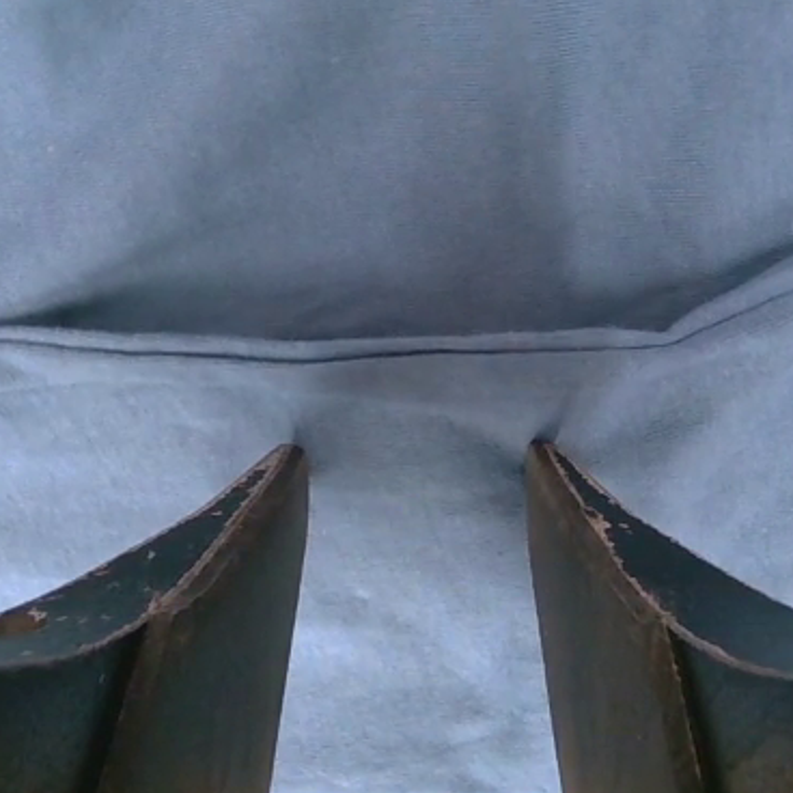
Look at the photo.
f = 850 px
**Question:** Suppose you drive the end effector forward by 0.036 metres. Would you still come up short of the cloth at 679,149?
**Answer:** no

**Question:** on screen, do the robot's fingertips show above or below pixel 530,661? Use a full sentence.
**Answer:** The robot's fingertips appear above pixel 530,661 in the image.

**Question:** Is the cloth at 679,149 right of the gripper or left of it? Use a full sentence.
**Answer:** Relative to the gripper, the cloth at 679,149 is on the right.

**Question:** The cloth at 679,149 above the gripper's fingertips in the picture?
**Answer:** Yes.

